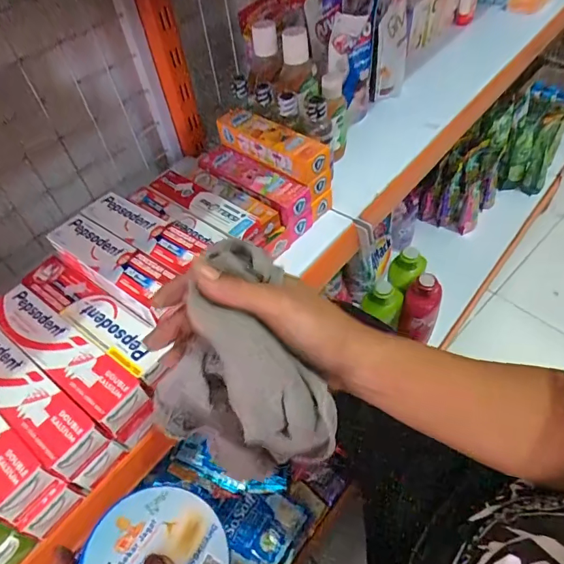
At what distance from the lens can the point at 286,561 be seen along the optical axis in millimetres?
719

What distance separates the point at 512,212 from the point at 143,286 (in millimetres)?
1151

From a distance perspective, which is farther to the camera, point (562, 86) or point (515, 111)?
point (562, 86)

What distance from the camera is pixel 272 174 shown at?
56.4 centimetres

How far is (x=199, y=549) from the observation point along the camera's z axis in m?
0.244

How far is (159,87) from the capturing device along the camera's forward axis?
62.0 centimetres

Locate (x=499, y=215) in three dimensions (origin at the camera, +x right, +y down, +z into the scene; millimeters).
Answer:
(607, -185, 1219)

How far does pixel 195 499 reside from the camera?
0.843ft

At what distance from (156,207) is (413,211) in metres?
0.691

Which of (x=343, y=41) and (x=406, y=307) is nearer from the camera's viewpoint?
(x=343, y=41)

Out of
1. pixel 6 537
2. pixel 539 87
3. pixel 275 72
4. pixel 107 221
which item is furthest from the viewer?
pixel 539 87

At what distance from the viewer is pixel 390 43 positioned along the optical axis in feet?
2.289

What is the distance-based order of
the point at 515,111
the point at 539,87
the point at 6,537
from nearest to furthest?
1. the point at 6,537
2. the point at 515,111
3. the point at 539,87

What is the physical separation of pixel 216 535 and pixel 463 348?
117.4 centimetres

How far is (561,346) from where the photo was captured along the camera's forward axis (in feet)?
4.258

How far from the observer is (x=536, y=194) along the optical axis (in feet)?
4.003

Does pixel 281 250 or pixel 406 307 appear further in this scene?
pixel 406 307

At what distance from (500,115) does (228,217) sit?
3.277 feet

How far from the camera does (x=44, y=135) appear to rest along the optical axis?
56.0 centimetres

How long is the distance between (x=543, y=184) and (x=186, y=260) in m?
1.158

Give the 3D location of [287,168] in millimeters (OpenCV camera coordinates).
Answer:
(7, -139, 535)

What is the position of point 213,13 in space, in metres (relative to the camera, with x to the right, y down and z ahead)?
(-0.098, -0.387, 0.630)

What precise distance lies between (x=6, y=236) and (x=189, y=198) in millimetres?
271
